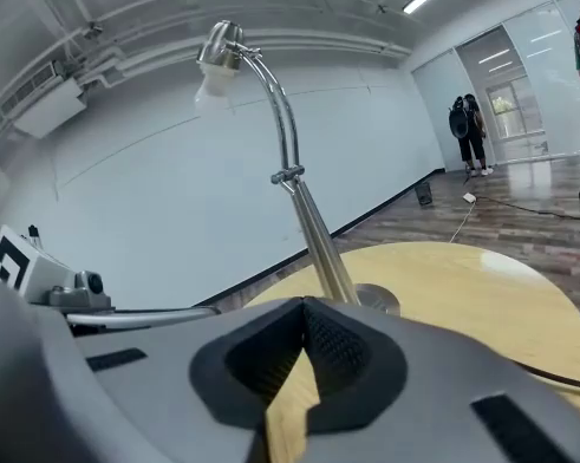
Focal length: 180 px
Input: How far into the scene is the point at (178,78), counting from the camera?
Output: 1.64 metres
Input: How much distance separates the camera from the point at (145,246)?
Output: 1.82 metres
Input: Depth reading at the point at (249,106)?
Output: 1.98 metres
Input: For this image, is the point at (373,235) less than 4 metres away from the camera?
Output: yes
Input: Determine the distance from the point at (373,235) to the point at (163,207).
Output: 2.53 metres
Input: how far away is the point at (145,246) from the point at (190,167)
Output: 1.08 metres
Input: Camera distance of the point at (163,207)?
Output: 1.84 metres
